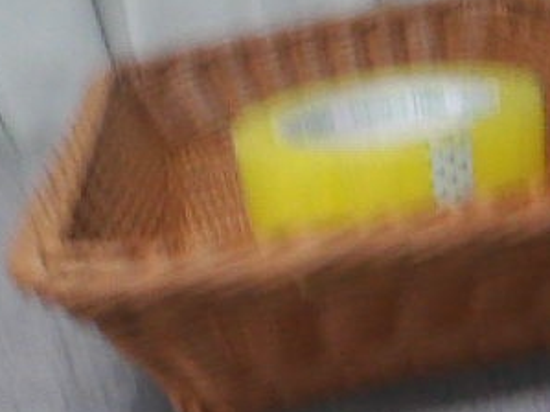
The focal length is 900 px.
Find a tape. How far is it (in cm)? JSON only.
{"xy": [389, 148], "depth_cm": 27.9}
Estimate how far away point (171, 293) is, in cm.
21.4
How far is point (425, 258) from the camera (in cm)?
22.2
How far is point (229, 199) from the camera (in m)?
0.428
